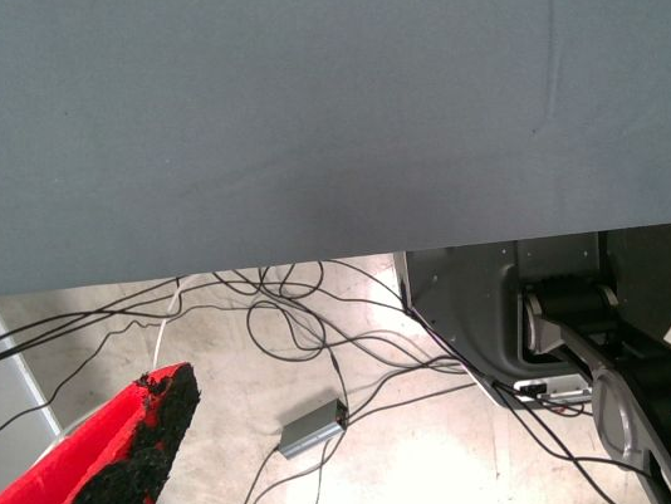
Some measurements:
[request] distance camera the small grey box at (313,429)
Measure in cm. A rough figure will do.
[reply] 136 centimetres
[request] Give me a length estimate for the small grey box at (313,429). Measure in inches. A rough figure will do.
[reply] 9 inches
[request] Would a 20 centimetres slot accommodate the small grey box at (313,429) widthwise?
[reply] yes
